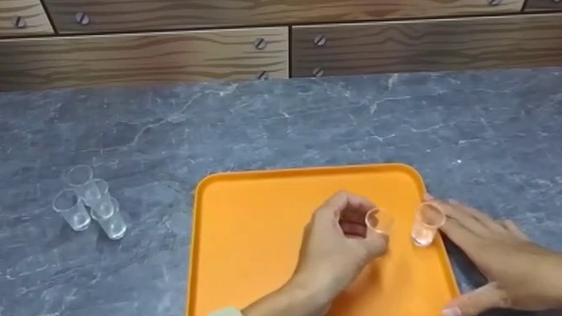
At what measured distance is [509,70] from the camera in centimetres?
77.5

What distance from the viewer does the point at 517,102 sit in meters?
0.729

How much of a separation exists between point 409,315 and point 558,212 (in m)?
0.254

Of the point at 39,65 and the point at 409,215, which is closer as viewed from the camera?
the point at 409,215

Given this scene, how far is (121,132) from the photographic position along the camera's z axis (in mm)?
704

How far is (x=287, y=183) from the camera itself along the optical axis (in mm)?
626

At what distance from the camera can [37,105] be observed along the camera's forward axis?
2.444ft

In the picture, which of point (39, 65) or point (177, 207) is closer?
point (177, 207)

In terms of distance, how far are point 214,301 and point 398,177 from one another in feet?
0.939

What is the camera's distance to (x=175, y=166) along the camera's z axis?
2.168ft

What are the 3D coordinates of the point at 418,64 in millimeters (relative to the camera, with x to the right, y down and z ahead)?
(228, -156, 761)

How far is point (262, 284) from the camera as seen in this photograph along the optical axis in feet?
1.812

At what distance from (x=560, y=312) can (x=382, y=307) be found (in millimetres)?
195

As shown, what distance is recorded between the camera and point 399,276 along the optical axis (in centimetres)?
55.2

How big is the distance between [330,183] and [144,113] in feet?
1.050

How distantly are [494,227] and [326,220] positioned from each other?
208 millimetres

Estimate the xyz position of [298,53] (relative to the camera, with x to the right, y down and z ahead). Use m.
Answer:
(0.027, -0.168, 0.732)

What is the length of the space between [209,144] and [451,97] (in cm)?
39.0

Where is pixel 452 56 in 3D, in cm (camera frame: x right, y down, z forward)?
(28.0, -16.8, 75.0)

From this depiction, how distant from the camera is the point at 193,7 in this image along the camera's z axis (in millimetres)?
660
